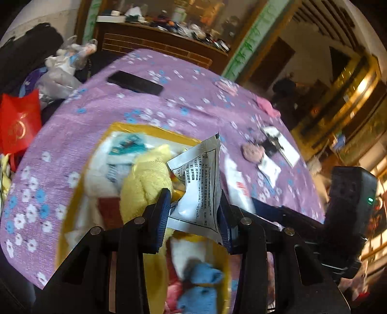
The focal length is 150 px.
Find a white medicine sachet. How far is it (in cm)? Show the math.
Pixel: (198, 184)
Edges: (192, 146), (194, 234)
Size in the image = √((194 - 192)² + (234 - 146)²) = 88 px
True size ≈ 7.0 cm
Distance = focal length · true size / size in the image = 150 · 7.0 / 88 = 11.9 cm
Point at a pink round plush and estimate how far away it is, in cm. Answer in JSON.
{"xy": [252, 152], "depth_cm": 35.2}
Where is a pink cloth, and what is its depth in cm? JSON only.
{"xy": [266, 105], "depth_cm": 67.6}
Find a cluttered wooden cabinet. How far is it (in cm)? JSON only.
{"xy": [164, 36], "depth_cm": 85.4}
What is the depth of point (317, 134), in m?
1.59
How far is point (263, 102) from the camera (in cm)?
67.9
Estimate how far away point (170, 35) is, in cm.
85.1
